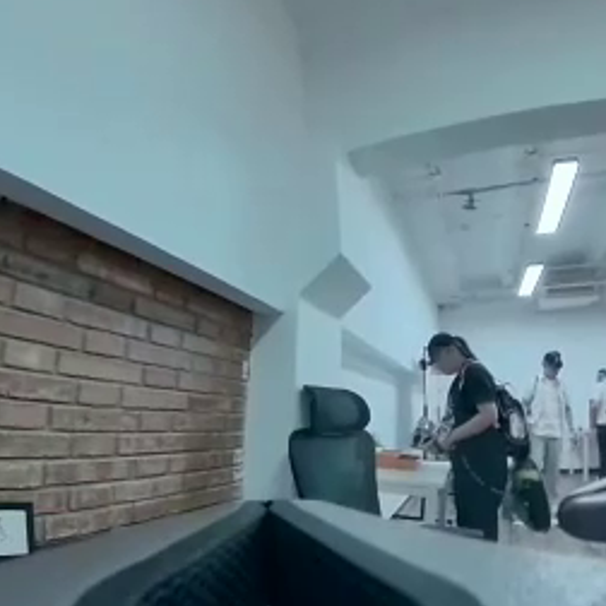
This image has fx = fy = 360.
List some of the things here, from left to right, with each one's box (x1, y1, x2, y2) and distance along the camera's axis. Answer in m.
1. black office chair: [289, 387, 380, 515]; 1.097 m
2. white desk: [378, 459, 450, 522]; 1.565 m

